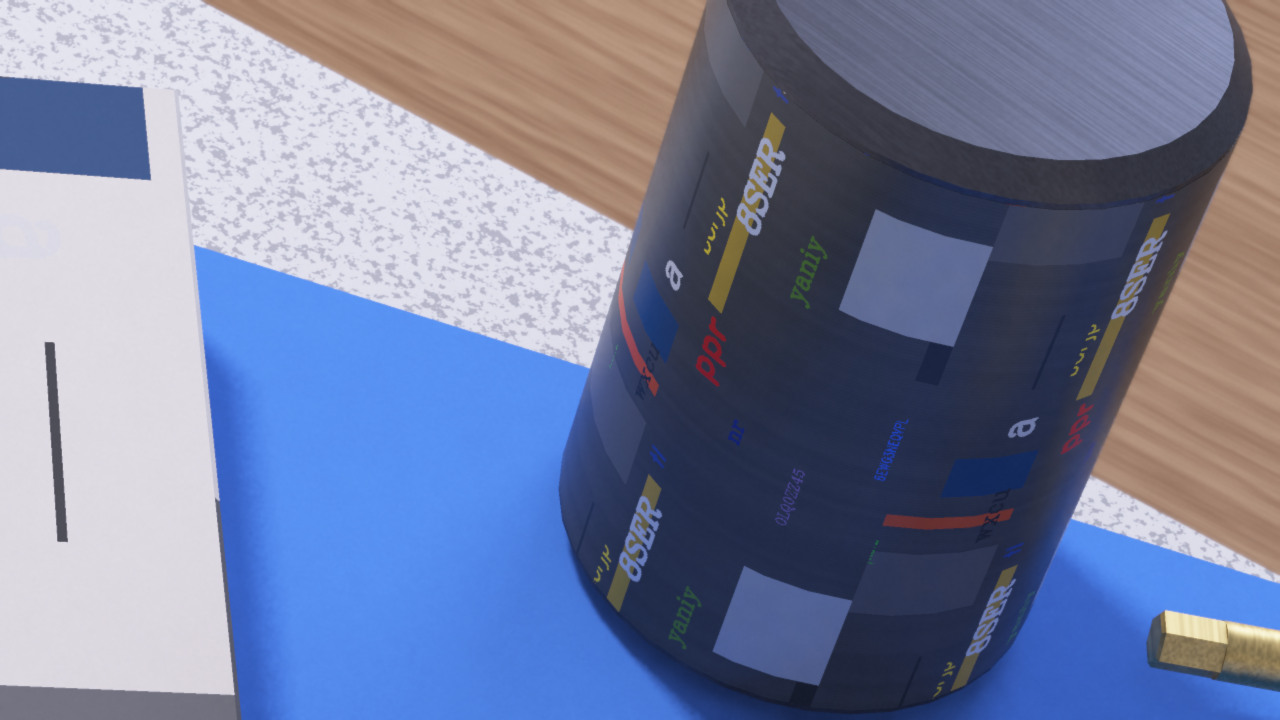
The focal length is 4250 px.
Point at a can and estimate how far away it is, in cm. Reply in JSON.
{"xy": [887, 326], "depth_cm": 56.3}
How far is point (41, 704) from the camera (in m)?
0.538
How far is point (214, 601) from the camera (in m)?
0.558
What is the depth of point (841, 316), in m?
0.565
